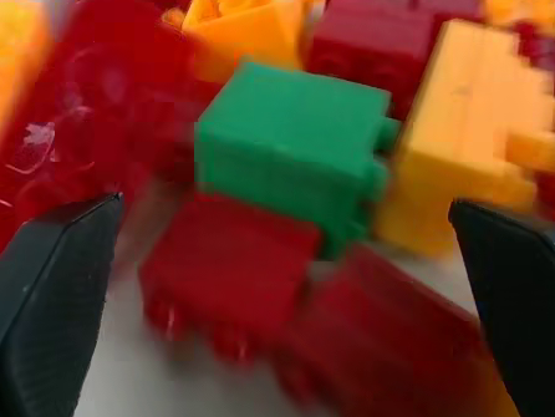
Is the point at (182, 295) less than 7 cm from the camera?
No
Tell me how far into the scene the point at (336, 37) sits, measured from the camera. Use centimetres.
That's 15.1 cm.
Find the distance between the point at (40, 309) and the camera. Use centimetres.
The point at (40, 309) sits about 6.3 cm away.
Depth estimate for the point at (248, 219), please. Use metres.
Depth: 0.123 m.
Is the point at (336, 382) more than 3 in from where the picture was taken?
Yes
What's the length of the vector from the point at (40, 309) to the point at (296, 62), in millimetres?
They're about 122 mm apart.
